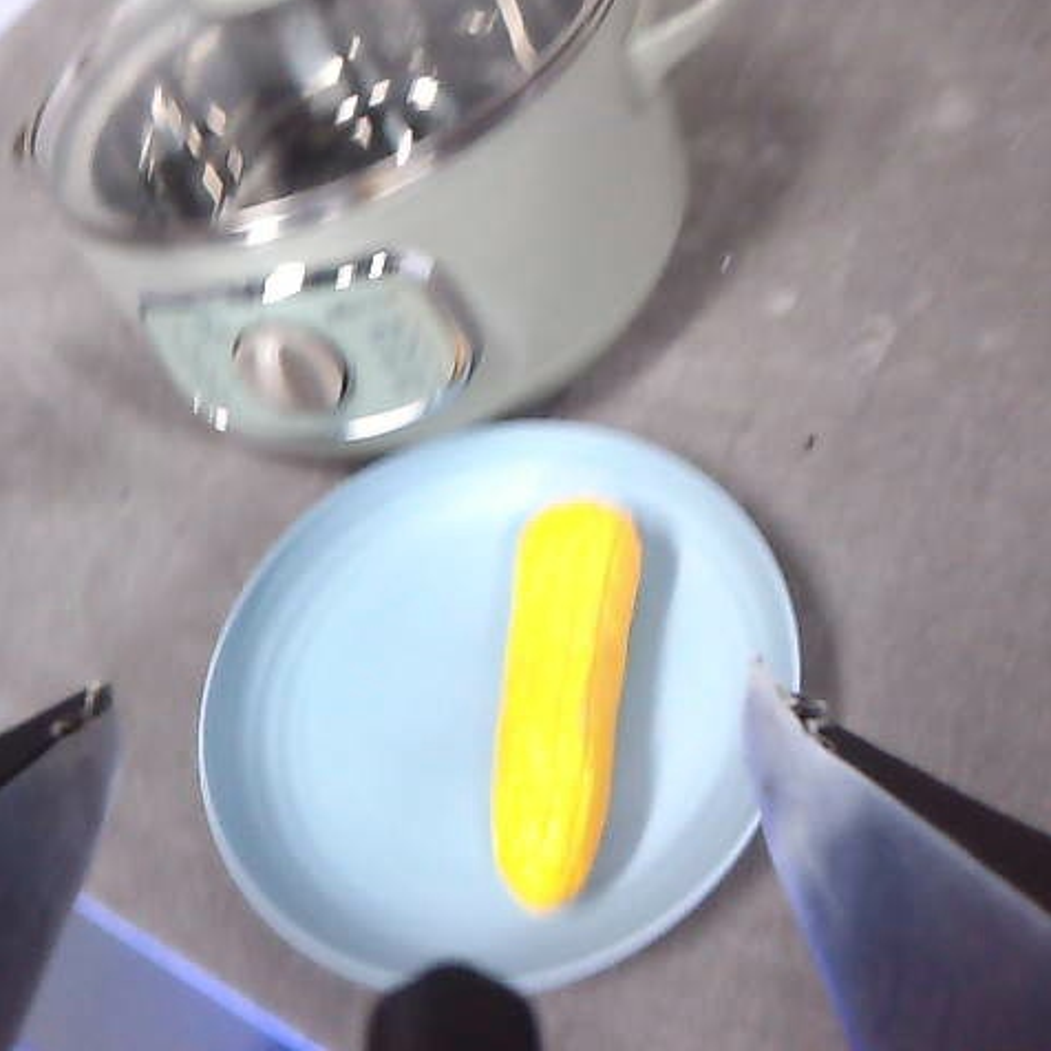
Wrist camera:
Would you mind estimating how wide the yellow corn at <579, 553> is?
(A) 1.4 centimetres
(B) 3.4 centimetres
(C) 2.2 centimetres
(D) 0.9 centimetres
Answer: (B)
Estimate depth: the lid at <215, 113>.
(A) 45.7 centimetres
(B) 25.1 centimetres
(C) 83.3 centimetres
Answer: (A)
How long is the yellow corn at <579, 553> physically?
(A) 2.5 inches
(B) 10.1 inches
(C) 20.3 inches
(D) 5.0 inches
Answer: (D)
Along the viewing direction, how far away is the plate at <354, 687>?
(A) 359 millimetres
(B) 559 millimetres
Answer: (A)
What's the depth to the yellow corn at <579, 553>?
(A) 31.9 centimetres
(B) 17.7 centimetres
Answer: (A)
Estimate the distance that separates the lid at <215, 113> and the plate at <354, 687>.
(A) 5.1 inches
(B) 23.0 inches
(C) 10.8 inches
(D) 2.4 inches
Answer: (C)
